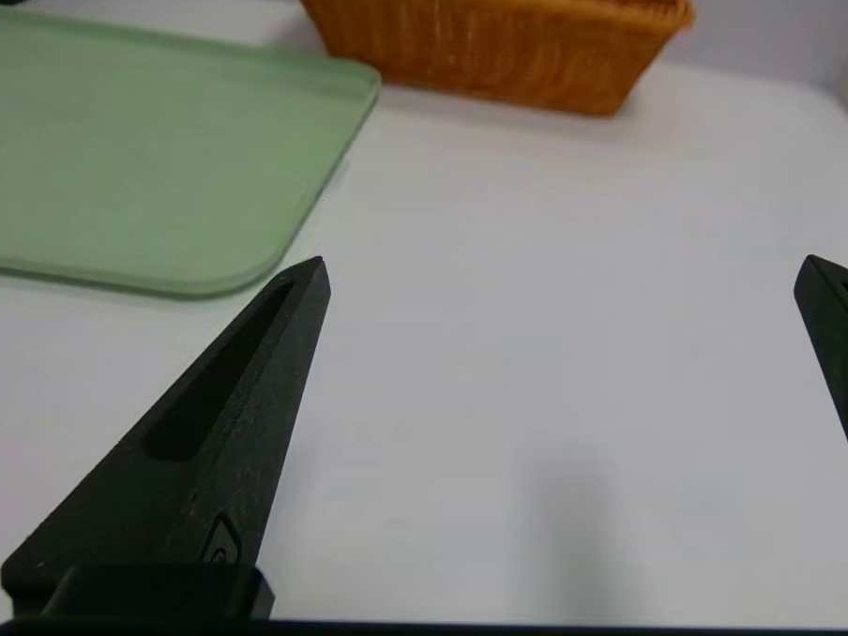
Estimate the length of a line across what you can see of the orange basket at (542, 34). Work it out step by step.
Actual size ≈ 24.5 cm
Opposite edges: (322, 37), (669, 37)
Size in pixels = 669 − 322 = 347 px
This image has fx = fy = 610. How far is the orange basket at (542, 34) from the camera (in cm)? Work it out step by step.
Distance = focal length × actual size ÷ size in pixels = 610 × 24.5 ÷ 347 = 43.1 cm
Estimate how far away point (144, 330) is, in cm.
24.4
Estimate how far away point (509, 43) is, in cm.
42.0
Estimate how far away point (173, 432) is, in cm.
7.7
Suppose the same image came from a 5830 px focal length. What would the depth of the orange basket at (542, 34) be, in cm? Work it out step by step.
Distance = focal length × actual size ÷ size in pixels = 5830 × 24.5 ÷ 347 = 411.6 cm
